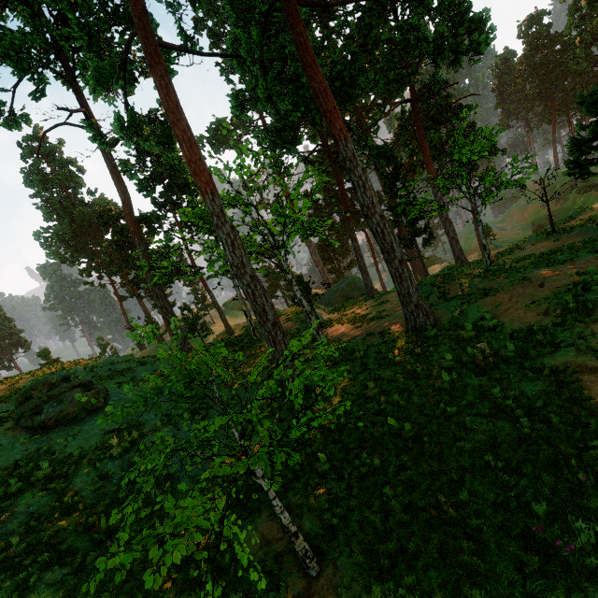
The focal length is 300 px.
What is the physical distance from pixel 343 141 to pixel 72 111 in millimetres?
16068

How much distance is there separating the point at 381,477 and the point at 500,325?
758cm

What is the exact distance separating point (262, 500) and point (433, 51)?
31.9 meters

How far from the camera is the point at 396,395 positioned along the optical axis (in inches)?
375

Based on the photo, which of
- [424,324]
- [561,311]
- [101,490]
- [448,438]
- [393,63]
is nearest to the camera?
[448,438]

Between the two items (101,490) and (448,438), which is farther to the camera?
(101,490)

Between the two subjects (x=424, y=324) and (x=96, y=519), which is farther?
(x=424, y=324)

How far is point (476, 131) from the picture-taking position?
35562 millimetres

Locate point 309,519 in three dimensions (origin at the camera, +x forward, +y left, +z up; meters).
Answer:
(6.98, -0.25, -5.14)

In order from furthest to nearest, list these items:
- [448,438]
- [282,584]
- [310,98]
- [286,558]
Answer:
[310,98]
[448,438]
[286,558]
[282,584]

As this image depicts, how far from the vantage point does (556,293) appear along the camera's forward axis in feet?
35.7

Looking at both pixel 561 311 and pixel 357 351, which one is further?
pixel 357 351

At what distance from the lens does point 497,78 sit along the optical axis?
72812 mm

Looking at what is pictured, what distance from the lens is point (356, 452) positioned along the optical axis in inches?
324

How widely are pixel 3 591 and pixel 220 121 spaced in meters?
56.5

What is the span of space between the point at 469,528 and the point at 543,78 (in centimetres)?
8165

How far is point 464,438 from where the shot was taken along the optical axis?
719 centimetres

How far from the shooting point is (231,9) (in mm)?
13906

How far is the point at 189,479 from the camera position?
9.58 metres

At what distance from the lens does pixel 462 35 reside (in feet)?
84.4

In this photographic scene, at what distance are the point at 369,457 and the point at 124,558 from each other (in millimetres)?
5872

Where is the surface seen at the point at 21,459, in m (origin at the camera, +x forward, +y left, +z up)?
(10.50, 9.76, -5.63)

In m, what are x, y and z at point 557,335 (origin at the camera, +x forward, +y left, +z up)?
(9.15, -7.90, -1.13)
